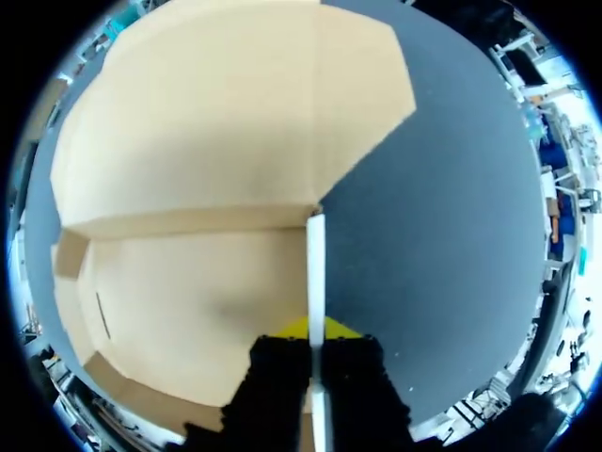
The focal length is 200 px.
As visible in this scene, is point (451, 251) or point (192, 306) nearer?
point (192, 306)

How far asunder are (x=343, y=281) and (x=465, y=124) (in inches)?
7.52

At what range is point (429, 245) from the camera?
4.73 inches

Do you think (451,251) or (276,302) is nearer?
(276,302)

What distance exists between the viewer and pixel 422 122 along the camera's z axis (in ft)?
0.383

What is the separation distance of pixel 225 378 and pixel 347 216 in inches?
5.37

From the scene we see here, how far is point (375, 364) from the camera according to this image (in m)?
0.061

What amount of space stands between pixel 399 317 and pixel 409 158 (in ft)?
0.358

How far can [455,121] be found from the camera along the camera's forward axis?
12.3 centimetres

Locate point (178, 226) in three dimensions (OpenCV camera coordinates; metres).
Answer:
(-0.076, -0.009, 0.091)

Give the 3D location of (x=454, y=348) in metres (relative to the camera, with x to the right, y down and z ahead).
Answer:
(0.134, 0.102, 0.132)

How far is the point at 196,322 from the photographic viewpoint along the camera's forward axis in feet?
0.328

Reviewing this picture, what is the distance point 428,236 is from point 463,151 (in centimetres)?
9.4

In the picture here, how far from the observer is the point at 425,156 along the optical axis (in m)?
0.117

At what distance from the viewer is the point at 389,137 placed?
11.3 cm

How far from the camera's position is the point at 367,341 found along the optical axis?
71 millimetres
